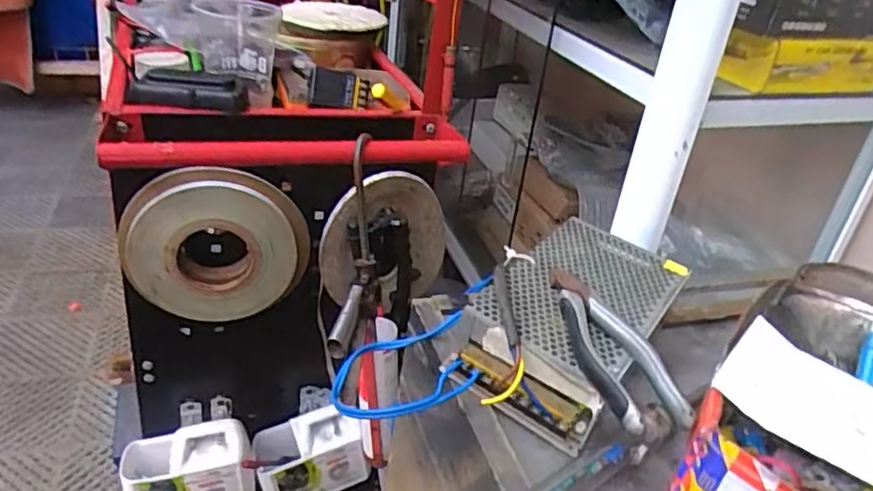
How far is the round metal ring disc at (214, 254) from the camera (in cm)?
66.0
